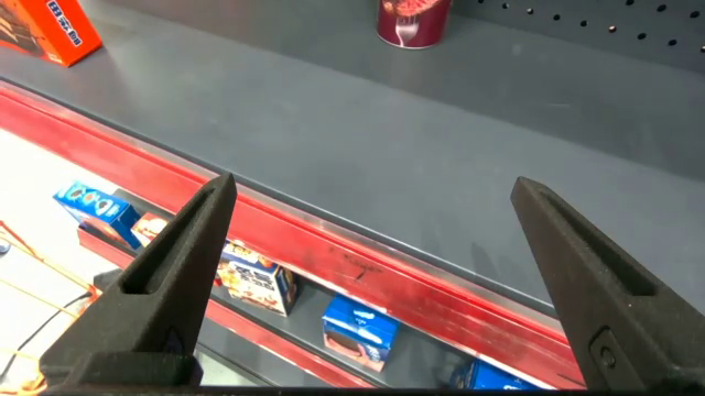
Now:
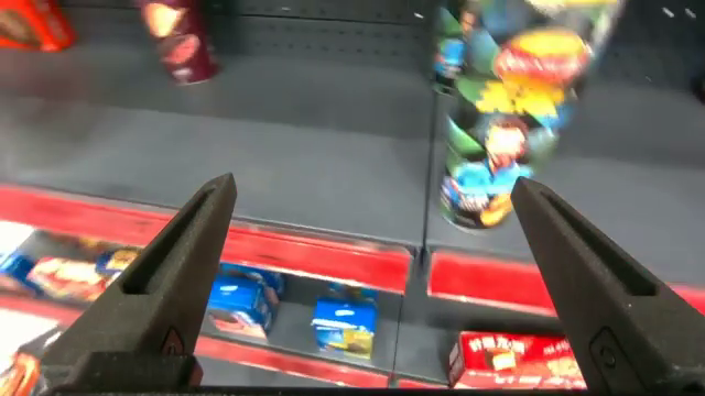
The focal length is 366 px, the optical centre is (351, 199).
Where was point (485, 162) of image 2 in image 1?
out of view
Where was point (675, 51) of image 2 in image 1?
out of view
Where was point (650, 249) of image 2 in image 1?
out of view
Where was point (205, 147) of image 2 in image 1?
[444, 156]
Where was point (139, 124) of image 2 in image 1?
[342, 97]
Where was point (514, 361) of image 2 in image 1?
out of view
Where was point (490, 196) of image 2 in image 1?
out of view
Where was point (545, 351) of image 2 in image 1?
out of view
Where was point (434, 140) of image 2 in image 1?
out of view
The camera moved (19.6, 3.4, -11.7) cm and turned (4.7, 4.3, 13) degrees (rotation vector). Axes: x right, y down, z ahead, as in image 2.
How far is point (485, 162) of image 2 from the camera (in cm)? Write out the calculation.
Same point in image 1: out of view, so can't triangulate
Depth by eye ≈ 25.2 cm
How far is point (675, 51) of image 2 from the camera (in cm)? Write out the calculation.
Same point in image 1: out of view, so can't triangulate
Depth by eye ≈ 44.3 cm
